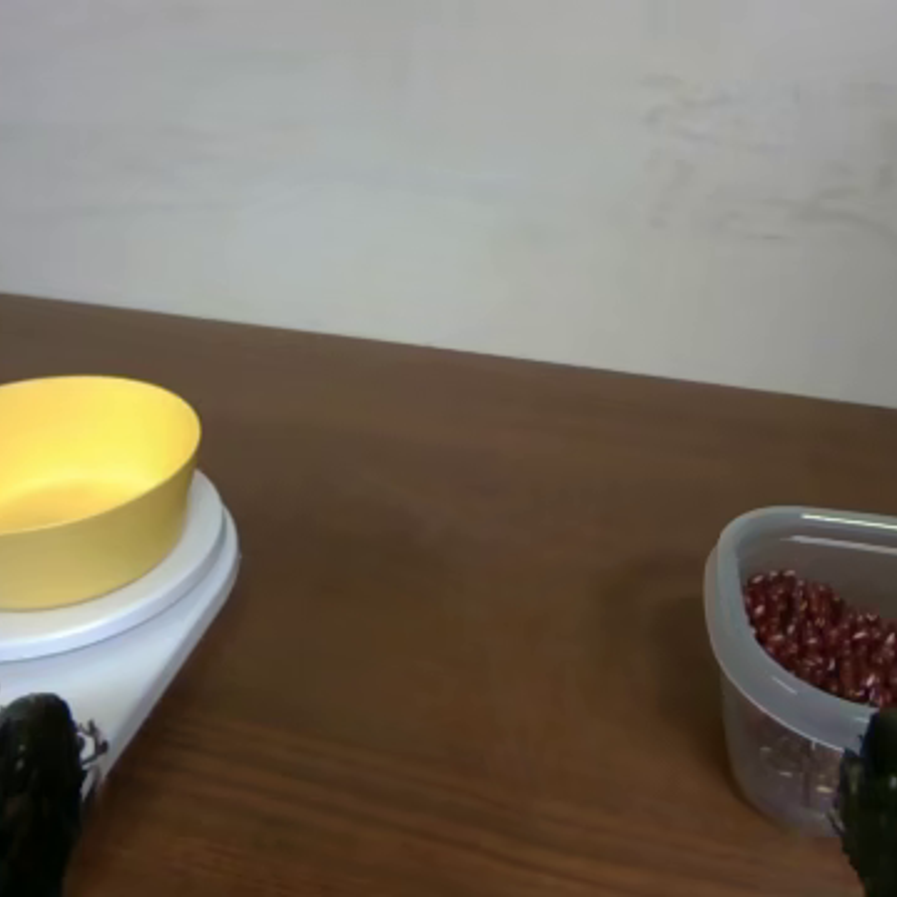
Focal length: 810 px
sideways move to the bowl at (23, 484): left by 0.203 m
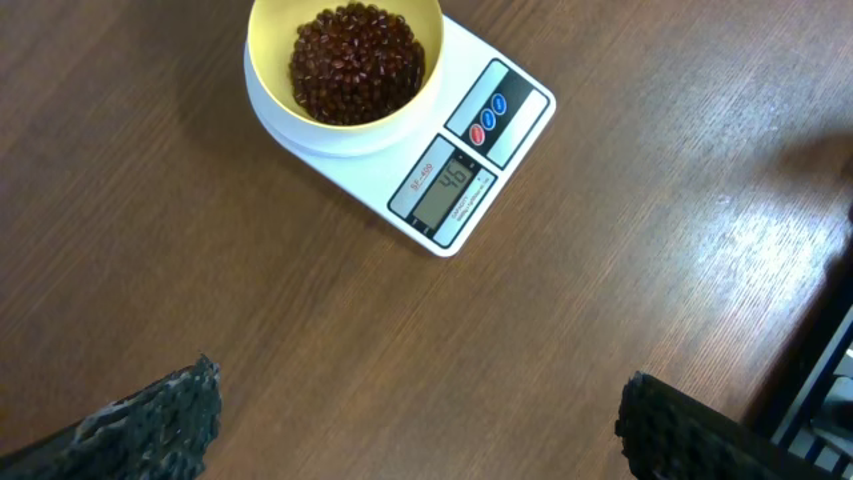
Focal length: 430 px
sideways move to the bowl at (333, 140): left by 0.060 m
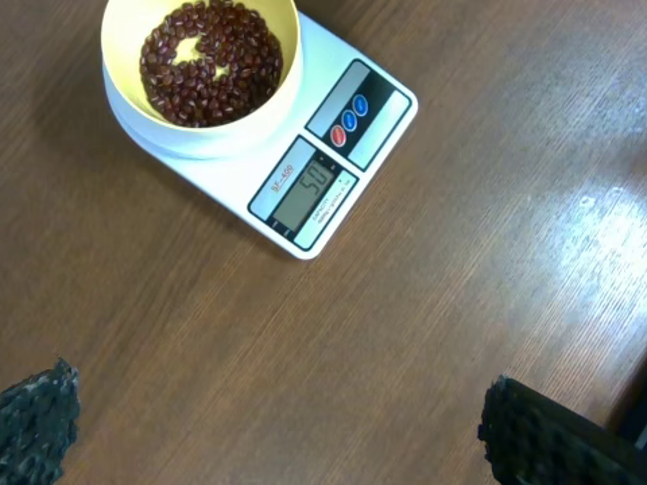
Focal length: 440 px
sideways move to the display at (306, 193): right by 0.014 m
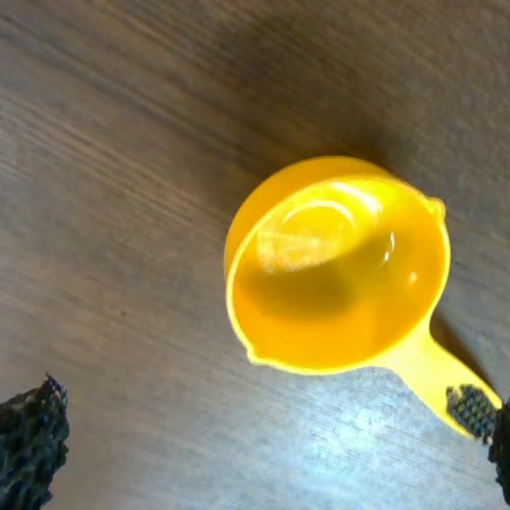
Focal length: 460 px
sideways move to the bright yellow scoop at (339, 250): right by 0.018 m
